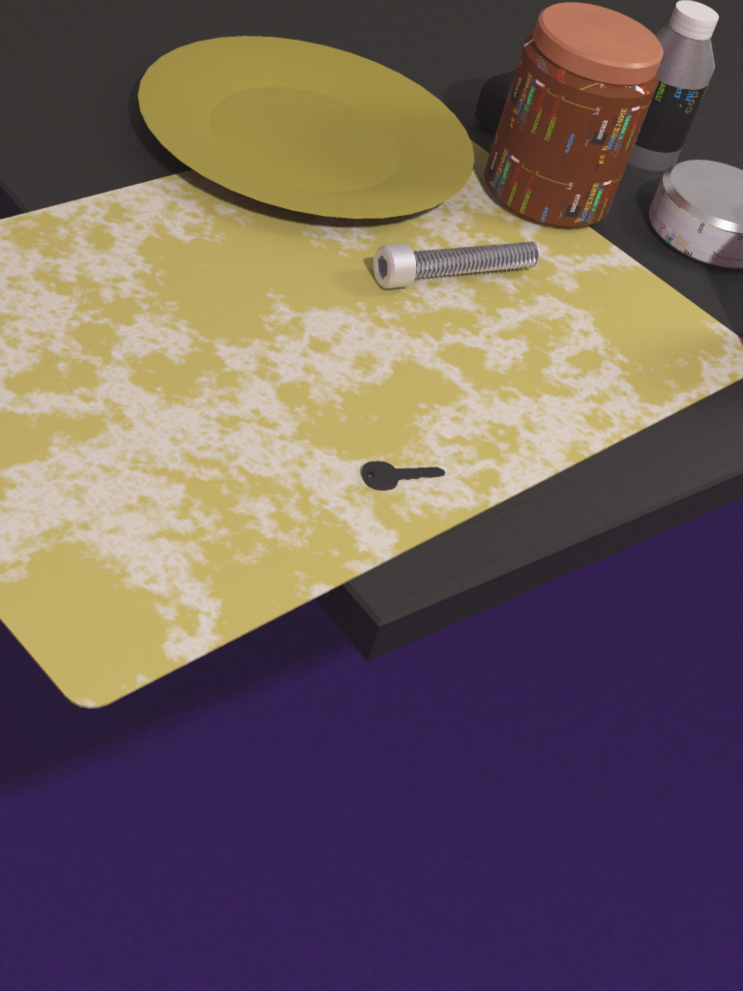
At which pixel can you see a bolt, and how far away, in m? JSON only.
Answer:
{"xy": [448, 261], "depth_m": 0.864}

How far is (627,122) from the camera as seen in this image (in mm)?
902

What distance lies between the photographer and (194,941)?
1.53m

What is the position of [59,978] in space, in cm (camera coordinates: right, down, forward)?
(-31.1, 48.1, 146.6)

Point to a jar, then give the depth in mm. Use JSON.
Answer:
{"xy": [573, 114], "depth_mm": 891}

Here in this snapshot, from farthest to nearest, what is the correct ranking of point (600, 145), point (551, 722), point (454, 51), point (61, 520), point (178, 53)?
point (551, 722), point (454, 51), point (178, 53), point (600, 145), point (61, 520)

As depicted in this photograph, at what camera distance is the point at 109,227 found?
0.84 meters

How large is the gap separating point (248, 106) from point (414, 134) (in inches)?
4.39

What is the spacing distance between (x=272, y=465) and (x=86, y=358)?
115mm

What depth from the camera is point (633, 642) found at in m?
1.99

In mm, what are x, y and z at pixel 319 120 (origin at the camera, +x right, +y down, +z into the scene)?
(-34, -249, 976)

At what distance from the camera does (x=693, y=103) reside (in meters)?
1.01

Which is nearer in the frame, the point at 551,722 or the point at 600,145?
the point at 600,145

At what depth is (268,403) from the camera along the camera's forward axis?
759 mm

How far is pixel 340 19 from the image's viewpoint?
3.623 ft

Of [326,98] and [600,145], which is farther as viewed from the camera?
[326,98]

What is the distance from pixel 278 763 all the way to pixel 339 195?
95.3 cm

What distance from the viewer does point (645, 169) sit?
1040 mm

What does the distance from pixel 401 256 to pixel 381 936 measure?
957mm
